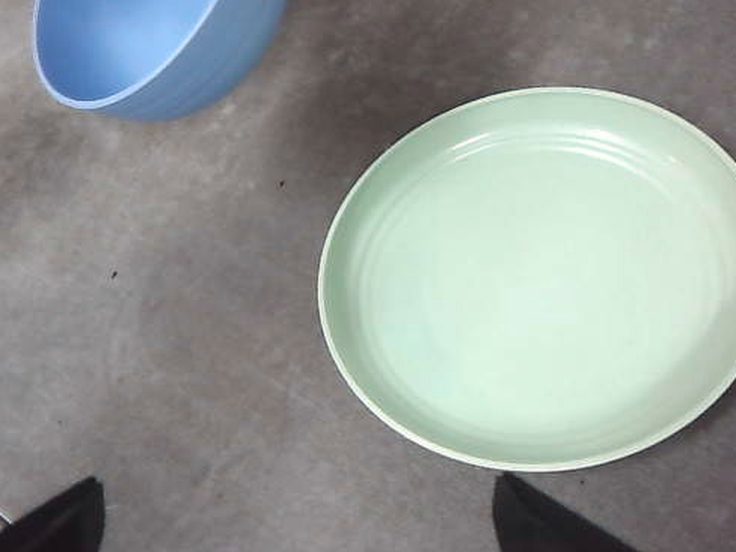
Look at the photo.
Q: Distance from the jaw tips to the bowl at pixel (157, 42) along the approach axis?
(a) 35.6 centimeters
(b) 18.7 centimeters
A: a
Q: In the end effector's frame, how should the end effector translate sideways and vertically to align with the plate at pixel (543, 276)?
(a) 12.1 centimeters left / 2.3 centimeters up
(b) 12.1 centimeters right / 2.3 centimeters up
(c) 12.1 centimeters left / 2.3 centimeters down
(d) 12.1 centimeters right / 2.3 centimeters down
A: d
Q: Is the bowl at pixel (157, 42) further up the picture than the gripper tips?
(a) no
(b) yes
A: b
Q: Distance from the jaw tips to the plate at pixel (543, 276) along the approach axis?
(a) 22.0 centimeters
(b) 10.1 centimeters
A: a
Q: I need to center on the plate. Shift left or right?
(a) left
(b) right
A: b
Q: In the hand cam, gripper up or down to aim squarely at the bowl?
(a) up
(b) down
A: a
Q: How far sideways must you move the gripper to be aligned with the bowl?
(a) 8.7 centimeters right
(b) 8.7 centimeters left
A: b
